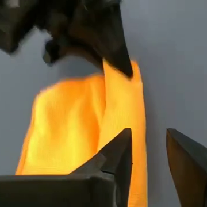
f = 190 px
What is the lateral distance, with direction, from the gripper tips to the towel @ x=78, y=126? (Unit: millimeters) left by 70 mm
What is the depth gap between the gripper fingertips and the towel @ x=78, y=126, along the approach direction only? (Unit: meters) about 0.091 m
